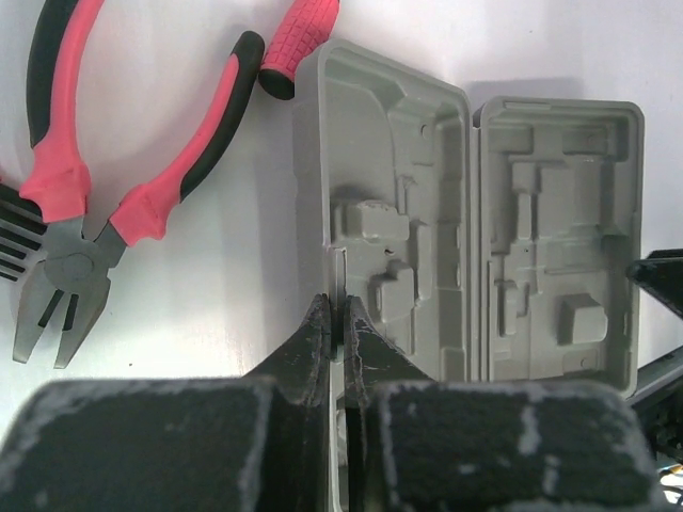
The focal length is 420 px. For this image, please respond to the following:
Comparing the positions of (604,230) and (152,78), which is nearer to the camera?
(152,78)

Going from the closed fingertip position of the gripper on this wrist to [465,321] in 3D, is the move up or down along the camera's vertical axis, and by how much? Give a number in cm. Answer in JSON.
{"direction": "down", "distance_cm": 2.0}

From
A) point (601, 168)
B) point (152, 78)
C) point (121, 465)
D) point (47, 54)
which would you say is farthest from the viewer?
point (601, 168)

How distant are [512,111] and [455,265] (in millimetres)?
102

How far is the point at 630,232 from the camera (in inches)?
11.05

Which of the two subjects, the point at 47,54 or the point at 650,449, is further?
the point at 650,449

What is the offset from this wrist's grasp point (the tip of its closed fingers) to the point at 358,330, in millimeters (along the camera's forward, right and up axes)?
(-40, 6, -1)

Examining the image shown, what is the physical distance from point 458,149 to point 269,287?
0.13 metres

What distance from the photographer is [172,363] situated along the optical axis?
18.6 centimetres

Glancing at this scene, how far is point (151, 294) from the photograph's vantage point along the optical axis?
0.591ft

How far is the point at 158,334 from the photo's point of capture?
18.2 cm

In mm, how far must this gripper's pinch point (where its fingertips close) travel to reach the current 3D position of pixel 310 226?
40

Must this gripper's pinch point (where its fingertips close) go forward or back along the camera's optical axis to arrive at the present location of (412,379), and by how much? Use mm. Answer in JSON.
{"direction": "back", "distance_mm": 70}

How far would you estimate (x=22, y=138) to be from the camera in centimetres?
15.5

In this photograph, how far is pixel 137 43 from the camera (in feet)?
0.56

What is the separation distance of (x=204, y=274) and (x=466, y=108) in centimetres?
16.7

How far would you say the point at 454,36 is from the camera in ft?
0.84

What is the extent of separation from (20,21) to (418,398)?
20.0cm

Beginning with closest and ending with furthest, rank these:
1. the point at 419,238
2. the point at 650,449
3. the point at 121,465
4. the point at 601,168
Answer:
the point at 121,465
the point at 419,238
the point at 601,168
the point at 650,449

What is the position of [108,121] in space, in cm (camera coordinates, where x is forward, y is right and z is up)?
(16.8, -9.7, 5.5)

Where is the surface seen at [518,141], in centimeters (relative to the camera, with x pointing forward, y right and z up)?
(26.8, 11.3, 7.5)

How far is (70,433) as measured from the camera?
31mm

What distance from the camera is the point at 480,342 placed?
0.846ft

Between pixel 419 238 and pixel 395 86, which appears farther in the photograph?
pixel 419 238

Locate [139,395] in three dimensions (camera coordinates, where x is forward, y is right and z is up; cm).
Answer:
(3.3, -1.7, -1.1)

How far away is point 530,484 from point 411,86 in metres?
0.20

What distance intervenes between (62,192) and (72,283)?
33 mm
